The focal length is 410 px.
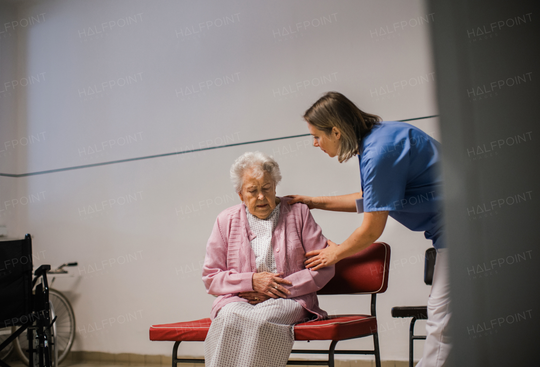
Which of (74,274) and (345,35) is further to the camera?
(74,274)

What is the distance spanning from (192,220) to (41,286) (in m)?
1.28

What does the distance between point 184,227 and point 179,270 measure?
1.23ft

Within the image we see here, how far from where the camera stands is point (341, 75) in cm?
324

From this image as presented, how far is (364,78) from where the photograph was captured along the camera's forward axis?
316 cm

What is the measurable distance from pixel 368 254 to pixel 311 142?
4.60 ft

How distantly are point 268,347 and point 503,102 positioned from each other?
1618 millimetres

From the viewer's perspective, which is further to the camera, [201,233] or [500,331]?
[201,233]

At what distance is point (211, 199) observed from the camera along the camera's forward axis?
353 centimetres

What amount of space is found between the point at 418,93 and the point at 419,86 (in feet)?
0.17

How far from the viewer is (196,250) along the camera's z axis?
3.54 meters

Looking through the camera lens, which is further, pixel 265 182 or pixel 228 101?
pixel 228 101

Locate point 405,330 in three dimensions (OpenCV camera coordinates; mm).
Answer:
(943, 1021, 2883)

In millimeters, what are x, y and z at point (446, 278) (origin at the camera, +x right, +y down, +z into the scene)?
(104, 56, 245)

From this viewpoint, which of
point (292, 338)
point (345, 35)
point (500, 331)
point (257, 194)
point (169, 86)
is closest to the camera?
point (500, 331)

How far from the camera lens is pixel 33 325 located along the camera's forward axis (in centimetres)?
270

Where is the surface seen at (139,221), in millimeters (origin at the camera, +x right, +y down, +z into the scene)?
(-1199, 344, 3783)

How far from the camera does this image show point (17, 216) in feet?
14.1

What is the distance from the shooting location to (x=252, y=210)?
208cm

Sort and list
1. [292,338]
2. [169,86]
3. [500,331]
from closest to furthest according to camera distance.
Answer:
[500,331], [292,338], [169,86]

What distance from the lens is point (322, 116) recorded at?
71.9 inches

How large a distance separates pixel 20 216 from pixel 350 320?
3.87 m

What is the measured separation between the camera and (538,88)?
0.72ft
